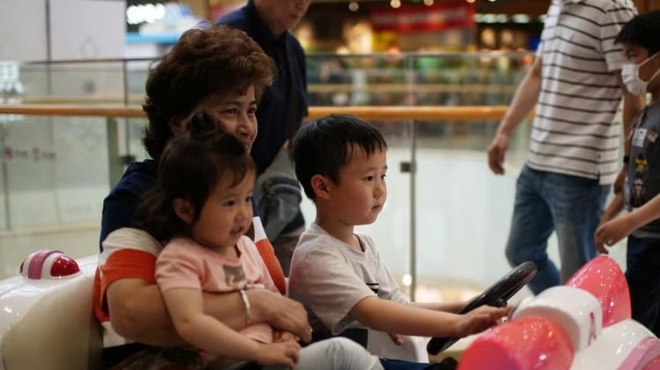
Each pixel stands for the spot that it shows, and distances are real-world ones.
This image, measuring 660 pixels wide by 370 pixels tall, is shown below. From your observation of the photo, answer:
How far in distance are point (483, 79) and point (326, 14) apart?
7.58 metres

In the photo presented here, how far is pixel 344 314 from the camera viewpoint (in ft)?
4.54

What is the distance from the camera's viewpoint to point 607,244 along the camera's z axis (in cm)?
218

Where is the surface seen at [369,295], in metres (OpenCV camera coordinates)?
(0.07, 0.20, 1.38)

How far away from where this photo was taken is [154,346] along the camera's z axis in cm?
134

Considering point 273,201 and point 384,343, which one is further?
point 273,201

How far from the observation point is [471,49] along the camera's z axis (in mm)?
11781

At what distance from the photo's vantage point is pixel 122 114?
3635 mm

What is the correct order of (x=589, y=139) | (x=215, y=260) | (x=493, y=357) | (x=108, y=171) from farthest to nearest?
(x=108, y=171), (x=589, y=139), (x=215, y=260), (x=493, y=357)

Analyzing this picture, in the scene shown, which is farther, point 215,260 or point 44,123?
point 44,123

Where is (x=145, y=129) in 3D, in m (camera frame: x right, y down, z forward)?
(-0.36, -0.11, 1.51)

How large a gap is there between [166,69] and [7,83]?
5.55 metres

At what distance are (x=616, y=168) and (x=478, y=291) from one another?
6.15 feet

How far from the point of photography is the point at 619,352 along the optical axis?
124 centimetres

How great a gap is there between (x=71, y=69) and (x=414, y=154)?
14.1 ft

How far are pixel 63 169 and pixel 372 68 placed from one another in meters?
3.39

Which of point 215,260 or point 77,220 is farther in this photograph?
point 77,220

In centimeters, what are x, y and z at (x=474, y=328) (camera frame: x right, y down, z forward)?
(25, 24, 129)

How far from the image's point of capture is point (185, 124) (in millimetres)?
1329

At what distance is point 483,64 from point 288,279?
5937 millimetres

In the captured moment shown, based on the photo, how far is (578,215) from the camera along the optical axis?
8.06 feet

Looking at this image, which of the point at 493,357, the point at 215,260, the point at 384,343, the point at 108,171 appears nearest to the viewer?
the point at 493,357

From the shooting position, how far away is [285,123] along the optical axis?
2.43 metres
